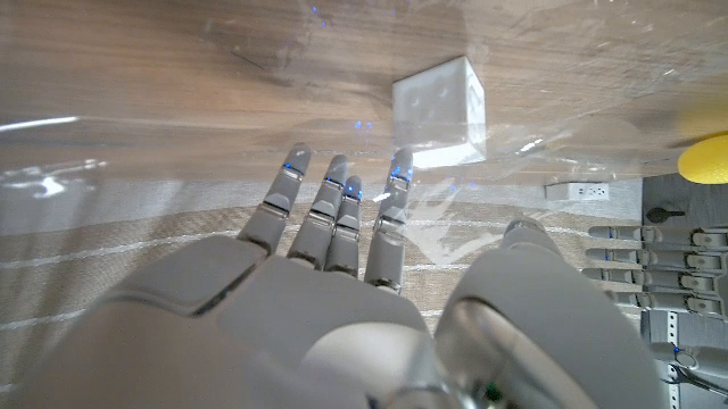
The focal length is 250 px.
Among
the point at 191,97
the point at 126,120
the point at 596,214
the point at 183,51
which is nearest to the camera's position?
the point at 183,51

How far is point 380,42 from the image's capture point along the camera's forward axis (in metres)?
0.15

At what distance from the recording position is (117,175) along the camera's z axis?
479 millimetres

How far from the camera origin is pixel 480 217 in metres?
0.68

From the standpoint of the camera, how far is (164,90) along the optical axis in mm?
193

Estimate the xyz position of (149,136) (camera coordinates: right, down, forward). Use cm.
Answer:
(-24.3, -7.9, 29.2)

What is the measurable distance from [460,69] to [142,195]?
61.5cm

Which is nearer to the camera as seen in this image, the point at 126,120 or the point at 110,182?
the point at 126,120

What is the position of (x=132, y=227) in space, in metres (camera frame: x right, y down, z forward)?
(-0.453, 0.031, 0.503)

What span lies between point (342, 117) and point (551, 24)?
0.538 ft

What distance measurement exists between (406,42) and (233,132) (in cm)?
21.7

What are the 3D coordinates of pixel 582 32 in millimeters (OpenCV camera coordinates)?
(125, -92, 141)

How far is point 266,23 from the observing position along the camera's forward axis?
131 mm

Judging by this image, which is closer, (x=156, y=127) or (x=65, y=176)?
(x=156, y=127)

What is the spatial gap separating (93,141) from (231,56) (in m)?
0.28

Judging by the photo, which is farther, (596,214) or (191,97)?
(596,214)

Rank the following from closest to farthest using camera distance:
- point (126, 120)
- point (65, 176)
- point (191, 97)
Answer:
point (191, 97), point (126, 120), point (65, 176)

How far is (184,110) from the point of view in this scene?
0.23m

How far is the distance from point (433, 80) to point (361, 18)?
0.221ft

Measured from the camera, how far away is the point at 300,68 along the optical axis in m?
0.17

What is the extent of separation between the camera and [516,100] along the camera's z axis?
0.718 ft

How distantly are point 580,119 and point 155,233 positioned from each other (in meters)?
0.70

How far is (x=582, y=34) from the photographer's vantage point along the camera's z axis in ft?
0.47
